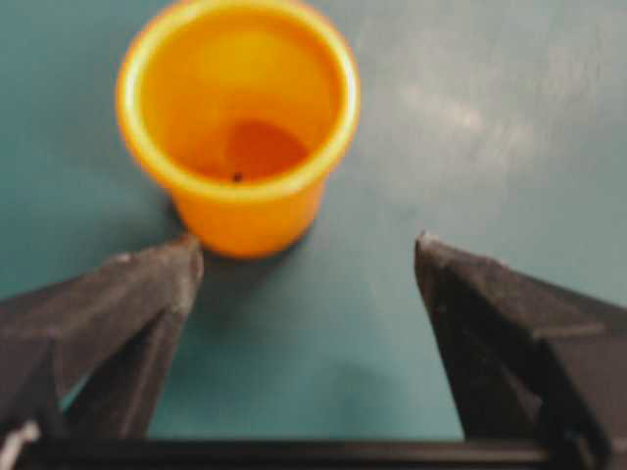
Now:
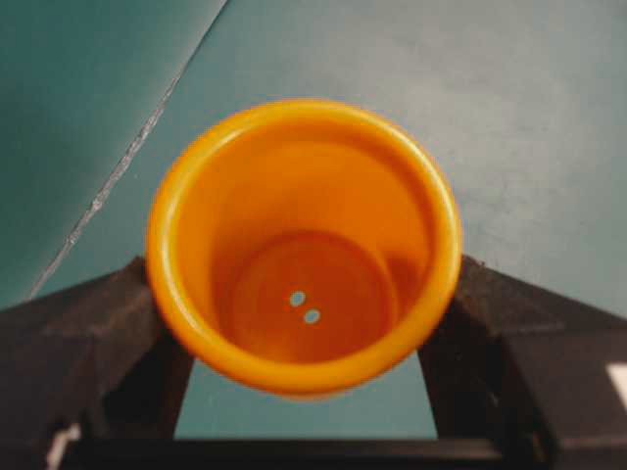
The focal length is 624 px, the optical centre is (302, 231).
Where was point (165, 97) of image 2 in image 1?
out of view
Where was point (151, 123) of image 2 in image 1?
out of view
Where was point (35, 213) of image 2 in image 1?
out of view
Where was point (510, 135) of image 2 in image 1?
out of view
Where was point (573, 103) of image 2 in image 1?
out of view
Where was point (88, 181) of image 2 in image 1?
out of view
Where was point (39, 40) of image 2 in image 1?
out of view
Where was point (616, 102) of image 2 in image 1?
out of view
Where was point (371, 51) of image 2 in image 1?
out of view
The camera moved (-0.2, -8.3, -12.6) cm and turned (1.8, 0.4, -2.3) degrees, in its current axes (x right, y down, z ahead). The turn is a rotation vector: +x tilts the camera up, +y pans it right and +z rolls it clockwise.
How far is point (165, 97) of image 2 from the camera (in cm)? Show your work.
Same point in image 1: out of view, so can't triangulate
Depth ≈ 40.8 cm
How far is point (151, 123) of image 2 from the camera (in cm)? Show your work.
Same point in image 1: out of view, so can't triangulate
Depth ≈ 40.0 cm
